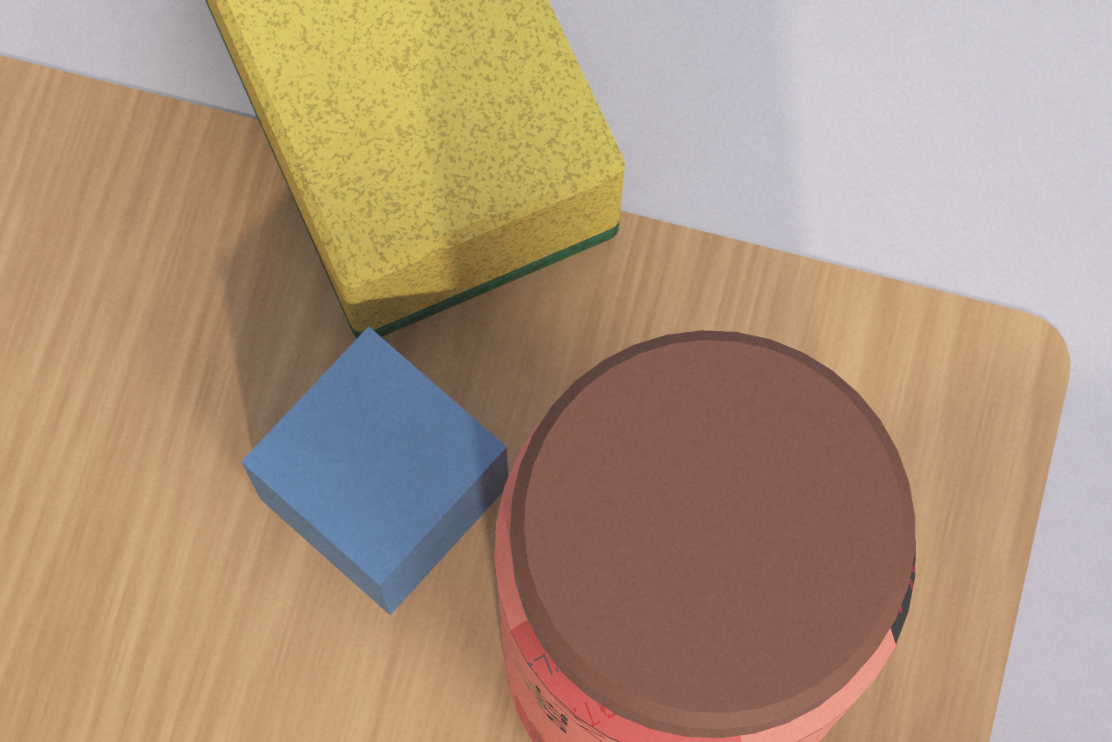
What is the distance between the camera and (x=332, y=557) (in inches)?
19.31

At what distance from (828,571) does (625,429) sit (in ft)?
0.115

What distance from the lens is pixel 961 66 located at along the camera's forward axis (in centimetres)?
52.7

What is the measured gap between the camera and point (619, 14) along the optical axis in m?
0.530

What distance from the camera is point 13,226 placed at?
0.517m

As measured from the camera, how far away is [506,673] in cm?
48.5

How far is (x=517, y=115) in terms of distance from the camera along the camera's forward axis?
480 millimetres

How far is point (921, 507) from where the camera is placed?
0.505 metres

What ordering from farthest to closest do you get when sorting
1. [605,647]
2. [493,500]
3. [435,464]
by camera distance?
[493,500], [435,464], [605,647]

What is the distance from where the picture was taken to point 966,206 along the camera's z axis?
20.48 inches

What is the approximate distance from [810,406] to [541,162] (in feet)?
0.365

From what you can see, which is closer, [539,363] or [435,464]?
[435,464]

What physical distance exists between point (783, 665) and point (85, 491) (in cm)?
17.9

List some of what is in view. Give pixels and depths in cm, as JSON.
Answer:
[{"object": "jar", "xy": [702, 548], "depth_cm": 37.8}]

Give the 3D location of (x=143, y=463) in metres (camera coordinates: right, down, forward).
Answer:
(-0.078, 0.018, 0.506)

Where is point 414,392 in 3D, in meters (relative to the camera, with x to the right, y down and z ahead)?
(-0.025, 0.004, 0.475)

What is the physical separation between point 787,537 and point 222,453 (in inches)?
6.31

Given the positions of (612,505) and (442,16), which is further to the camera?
(442,16)
